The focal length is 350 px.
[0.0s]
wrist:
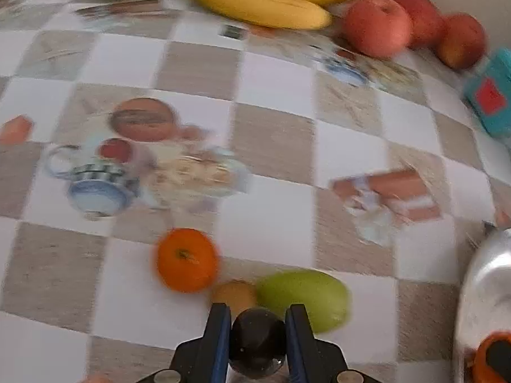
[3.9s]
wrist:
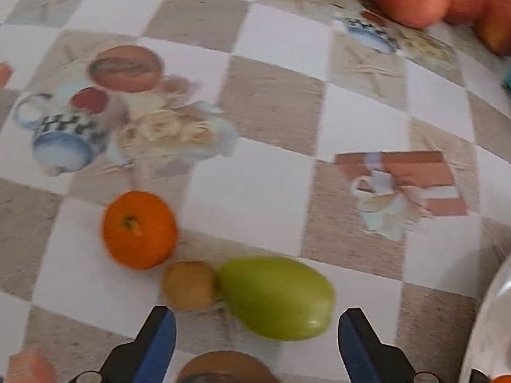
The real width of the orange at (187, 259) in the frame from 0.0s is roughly 1.4 in.
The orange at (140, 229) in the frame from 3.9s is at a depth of 5.7 in.
